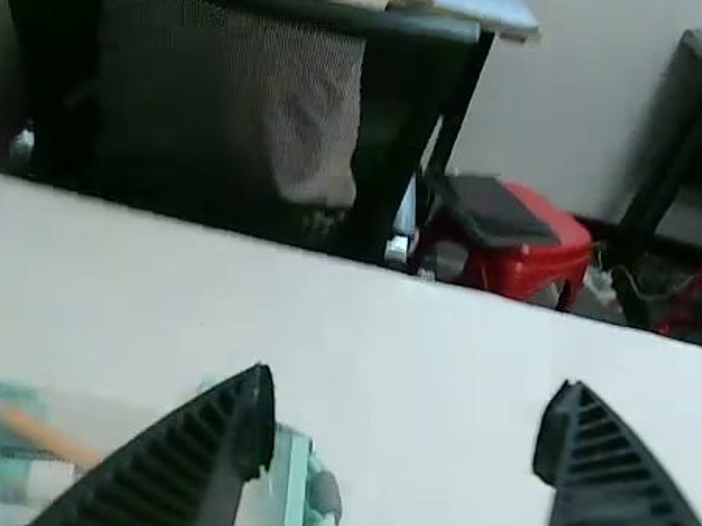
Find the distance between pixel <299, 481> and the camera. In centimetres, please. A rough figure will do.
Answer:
40
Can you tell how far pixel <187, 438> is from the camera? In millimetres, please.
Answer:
106
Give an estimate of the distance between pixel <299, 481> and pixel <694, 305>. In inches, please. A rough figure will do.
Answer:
67
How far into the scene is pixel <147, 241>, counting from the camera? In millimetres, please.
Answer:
575
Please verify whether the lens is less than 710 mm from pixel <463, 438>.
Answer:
yep
